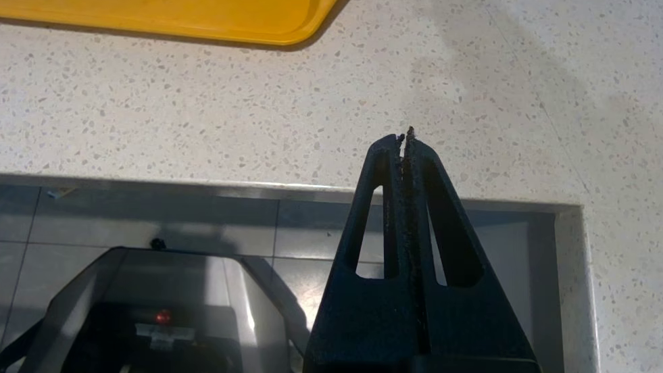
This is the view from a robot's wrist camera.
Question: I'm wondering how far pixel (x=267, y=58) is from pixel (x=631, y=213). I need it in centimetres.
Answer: 25.7 centimetres

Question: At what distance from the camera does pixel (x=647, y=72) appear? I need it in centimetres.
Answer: 28.4 centimetres

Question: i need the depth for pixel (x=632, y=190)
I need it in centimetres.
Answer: 26.7 centimetres

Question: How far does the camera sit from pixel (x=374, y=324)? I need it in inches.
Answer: 3.1 inches

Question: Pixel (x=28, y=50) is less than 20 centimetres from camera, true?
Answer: No

